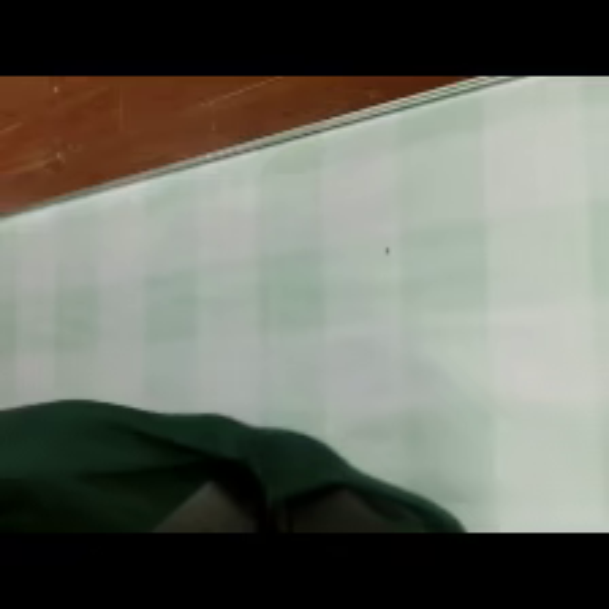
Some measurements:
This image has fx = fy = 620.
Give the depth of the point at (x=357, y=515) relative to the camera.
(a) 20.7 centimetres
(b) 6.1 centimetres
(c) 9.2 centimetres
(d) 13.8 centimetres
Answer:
d
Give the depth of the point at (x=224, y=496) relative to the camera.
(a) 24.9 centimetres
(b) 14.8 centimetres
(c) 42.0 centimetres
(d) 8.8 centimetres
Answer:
b
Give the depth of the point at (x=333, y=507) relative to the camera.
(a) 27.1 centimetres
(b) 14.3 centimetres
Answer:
b
